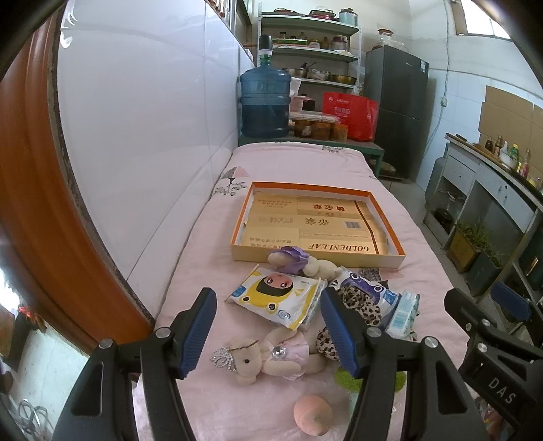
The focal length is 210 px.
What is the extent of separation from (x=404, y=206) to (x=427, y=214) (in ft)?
0.917

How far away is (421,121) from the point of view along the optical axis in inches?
60.96

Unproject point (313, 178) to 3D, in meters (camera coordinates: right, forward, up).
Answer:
(0.132, 0.601, 0.174)

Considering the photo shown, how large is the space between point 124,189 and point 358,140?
4.064 feet

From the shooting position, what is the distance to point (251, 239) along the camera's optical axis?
0.377 m

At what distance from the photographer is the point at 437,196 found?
118.9cm

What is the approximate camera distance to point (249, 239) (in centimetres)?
37.5

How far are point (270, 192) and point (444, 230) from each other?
4.628 ft

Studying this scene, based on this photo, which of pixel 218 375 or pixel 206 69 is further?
pixel 206 69

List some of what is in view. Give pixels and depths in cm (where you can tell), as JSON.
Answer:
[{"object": "yellow wipes pack", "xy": [277, 297], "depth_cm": 25.1}, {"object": "shallow orange-rimmed cardboard box", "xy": [352, 226], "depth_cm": 40.5}, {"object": "pink dress", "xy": [296, 354], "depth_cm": 19.5}, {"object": "purple-capped plush", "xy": [299, 263], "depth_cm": 26.9}, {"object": "white padded wall", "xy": [153, 136], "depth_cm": 24.9}, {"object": "peach ball", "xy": [312, 414]}]

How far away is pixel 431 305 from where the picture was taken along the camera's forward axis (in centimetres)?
25.9

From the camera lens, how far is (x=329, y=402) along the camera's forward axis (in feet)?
0.552

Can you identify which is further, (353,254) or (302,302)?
(353,254)

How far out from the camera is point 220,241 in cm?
38.1

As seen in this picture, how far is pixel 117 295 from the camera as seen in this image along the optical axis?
0.191 metres

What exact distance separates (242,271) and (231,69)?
0.866 m

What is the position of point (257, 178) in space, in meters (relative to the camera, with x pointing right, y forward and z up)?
(-0.035, 0.592, 0.171)

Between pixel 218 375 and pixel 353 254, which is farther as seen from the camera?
pixel 353 254
